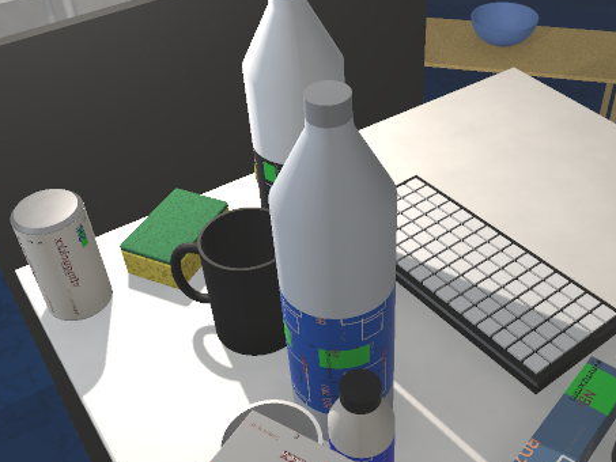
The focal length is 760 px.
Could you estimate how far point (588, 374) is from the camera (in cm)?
61.8

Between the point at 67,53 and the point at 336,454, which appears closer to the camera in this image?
the point at 336,454

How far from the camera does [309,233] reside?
0.487 metres

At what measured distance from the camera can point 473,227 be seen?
2.658 feet

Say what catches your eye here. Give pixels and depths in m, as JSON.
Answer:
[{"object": "sponge", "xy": [169, 233], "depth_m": 0.800}, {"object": "keyboard", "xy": [497, 288], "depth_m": 0.738}, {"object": "bottle", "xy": [335, 253], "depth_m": 0.494}]

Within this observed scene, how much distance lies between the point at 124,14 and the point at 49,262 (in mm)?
403

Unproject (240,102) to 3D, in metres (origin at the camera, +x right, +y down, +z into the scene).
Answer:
(-0.101, -0.191, 1.143)

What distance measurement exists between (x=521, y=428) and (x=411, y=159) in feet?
1.327

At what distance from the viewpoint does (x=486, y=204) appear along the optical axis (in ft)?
2.839

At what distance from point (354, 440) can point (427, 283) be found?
259 mm

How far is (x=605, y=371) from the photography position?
2.031ft

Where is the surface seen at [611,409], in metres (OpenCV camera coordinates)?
(0.242, 0.142, 0.590)

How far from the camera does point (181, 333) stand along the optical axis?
744mm

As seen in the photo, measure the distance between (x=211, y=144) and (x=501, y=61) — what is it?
3.362 ft

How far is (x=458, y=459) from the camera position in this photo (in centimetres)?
61.5

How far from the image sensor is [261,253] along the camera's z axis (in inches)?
29.20
